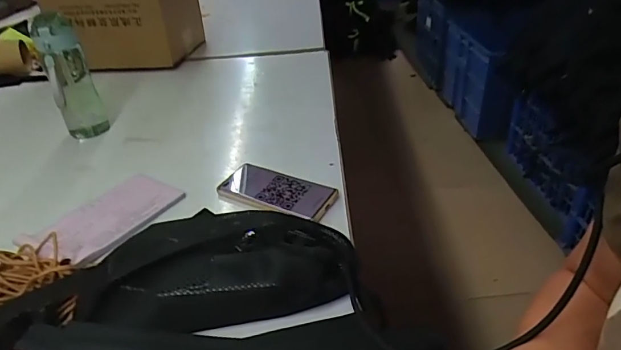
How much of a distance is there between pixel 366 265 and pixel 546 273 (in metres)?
0.825

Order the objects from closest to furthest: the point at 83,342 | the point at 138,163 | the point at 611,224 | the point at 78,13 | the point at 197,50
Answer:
the point at 611,224
the point at 83,342
the point at 138,163
the point at 78,13
the point at 197,50

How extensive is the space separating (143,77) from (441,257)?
4.934 feet

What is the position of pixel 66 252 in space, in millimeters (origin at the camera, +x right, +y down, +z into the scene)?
(-300, 95, 538)

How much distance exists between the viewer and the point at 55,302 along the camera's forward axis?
1.507 feet

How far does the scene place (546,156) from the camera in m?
1.680

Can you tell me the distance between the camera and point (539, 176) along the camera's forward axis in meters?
1.712

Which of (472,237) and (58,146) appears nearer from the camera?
(58,146)

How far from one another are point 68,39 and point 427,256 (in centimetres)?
167.3

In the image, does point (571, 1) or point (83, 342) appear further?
point (571, 1)

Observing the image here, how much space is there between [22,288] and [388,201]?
1.628 metres

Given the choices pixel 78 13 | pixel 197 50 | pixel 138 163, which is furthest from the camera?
pixel 197 50

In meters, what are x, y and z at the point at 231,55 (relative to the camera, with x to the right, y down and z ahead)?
(-0.205, -0.307, 1.128)

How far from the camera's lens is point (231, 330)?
441mm

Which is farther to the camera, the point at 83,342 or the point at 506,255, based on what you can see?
the point at 506,255

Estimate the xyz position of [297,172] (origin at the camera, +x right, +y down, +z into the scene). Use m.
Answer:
(-0.042, -0.008, 1.431)

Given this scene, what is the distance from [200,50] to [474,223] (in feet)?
4.968

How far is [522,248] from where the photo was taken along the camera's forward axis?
6.625 ft

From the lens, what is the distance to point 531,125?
5.748 ft

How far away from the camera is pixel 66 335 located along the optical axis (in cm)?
41.8

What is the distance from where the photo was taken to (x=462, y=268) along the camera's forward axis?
6.510ft

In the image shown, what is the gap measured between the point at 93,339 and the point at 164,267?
0.090 metres

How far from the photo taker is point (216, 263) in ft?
1.505
